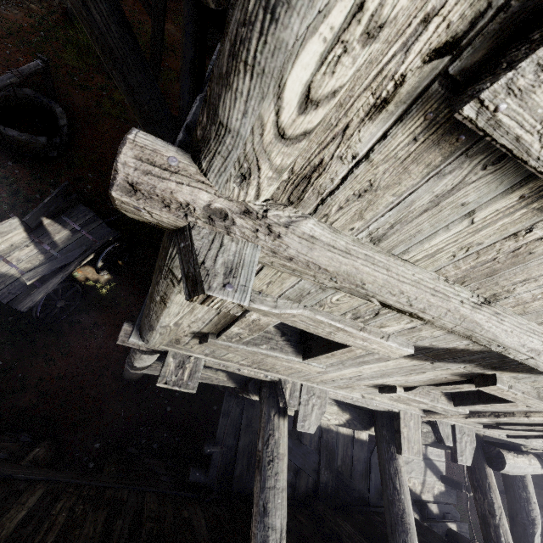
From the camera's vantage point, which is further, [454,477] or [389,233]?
[454,477]

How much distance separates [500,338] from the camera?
1.52 meters

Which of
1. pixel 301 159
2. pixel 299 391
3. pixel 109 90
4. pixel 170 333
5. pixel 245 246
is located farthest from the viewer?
pixel 109 90

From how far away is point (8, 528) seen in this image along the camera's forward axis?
3.23m

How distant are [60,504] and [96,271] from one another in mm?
5264

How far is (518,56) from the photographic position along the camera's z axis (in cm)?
57

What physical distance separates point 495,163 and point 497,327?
1.05 metres

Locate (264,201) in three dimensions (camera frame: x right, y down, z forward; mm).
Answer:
(-28, -269, 1045)

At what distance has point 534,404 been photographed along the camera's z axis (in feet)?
8.91

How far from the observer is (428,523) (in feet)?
23.5

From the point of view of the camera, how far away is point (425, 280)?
4.25 feet

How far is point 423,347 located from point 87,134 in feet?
38.6

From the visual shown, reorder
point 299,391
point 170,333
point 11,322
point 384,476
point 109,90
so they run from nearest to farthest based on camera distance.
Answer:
1. point 170,333
2. point 299,391
3. point 384,476
4. point 11,322
5. point 109,90

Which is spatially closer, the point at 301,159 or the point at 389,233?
the point at 301,159

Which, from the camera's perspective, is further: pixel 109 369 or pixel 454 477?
pixel 454 477

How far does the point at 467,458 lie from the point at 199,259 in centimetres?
610

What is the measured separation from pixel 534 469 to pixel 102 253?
11.5 meters

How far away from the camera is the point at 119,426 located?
698cm

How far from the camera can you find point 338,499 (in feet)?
21.2

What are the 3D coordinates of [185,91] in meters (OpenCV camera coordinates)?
(-1.22, -2.56, 3.85)

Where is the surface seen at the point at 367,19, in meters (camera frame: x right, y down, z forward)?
(0.20, -0.53, 0.57)

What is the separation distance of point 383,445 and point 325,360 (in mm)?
3024

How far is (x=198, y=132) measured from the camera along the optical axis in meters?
0.91
